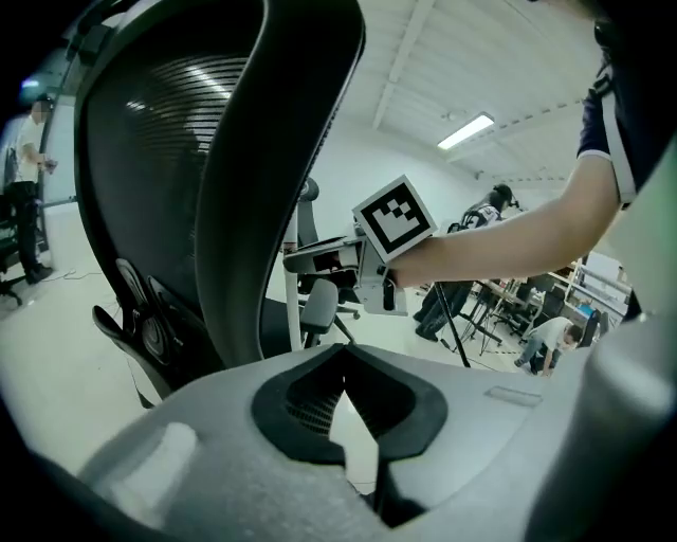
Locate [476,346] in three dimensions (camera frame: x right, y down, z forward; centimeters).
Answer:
(162.5, 98.6, 143.4)

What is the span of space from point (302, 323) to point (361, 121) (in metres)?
3.792

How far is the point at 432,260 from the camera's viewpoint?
17.2cm

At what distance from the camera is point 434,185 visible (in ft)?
9.558

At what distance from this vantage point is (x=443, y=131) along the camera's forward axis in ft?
6.673

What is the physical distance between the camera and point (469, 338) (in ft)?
5.135

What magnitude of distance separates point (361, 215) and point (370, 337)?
132.7 cm

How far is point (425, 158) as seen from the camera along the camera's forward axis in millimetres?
2744

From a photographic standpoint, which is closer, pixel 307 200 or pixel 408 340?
pixel 307 200

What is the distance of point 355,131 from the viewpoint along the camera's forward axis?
2650 millimetres

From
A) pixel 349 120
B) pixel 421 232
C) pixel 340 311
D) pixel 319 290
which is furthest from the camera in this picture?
pixel 349 120

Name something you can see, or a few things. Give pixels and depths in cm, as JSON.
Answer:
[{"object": "handle", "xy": [308, 229], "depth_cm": 112.2}]

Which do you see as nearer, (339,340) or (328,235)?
(339,340)

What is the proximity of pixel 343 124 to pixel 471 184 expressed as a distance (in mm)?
3133

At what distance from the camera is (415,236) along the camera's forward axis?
15.1 cm

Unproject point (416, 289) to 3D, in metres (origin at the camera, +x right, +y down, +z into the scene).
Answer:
(1.383, 0.461, 2.727)

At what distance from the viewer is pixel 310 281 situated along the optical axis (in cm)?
102.9
